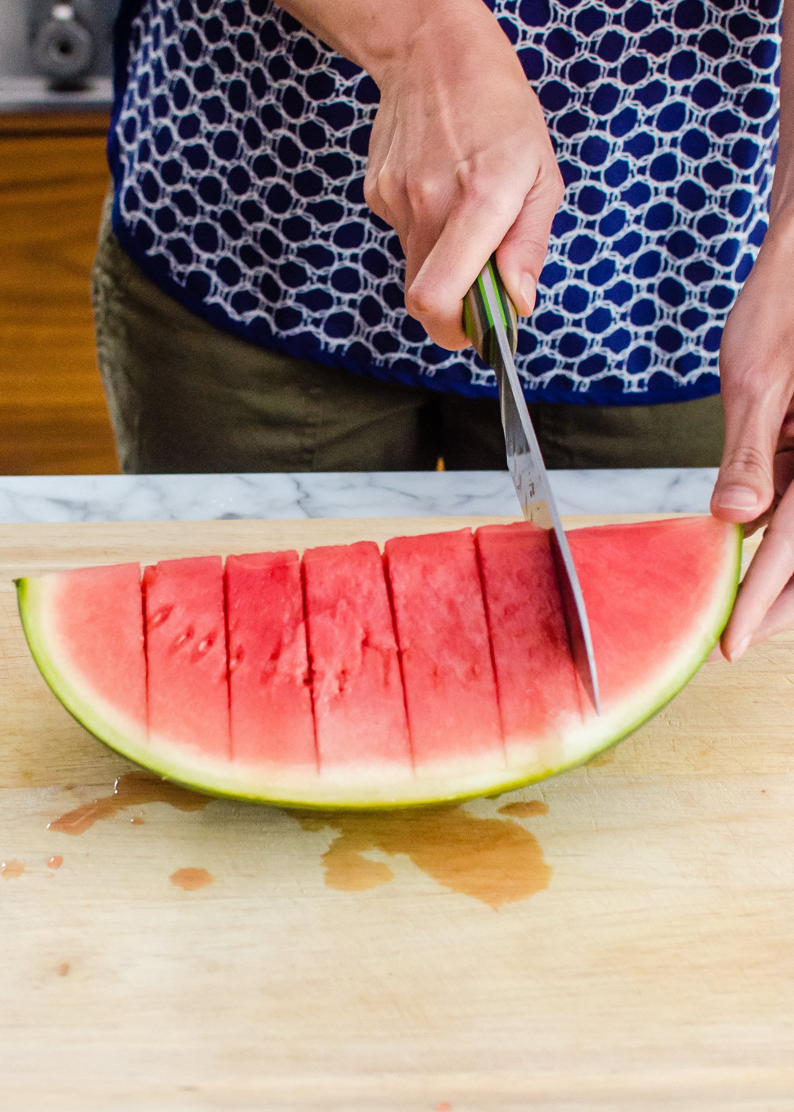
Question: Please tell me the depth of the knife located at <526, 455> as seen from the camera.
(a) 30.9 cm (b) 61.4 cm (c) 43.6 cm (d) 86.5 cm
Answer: b

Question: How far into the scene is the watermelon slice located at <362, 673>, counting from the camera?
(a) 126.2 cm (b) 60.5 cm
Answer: b

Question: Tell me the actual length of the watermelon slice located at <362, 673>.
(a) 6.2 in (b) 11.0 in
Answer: b

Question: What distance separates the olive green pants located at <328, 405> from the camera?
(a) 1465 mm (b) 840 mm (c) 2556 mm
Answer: b

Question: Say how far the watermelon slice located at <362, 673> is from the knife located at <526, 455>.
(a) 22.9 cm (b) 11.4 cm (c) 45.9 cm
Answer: b

